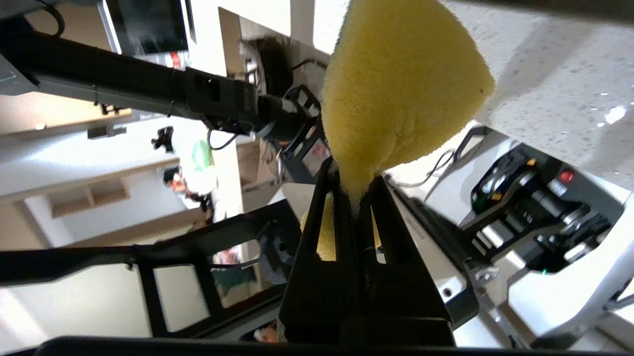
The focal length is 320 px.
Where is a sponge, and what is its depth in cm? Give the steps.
Position in the image: (396, 84)
Edge pixels: (323, 126), (462, 24)
Span in pixels = sqrt((462 - 323)^2 + (126 - 24)^2) = 172 px
Real span ≈ 5.2 cm
Distance = focal length * real span / span in pixels = 320 * 5.2 / 172 = 9.7 cm
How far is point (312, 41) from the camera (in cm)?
52.2
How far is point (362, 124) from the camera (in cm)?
9.8
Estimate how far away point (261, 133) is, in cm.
56.5
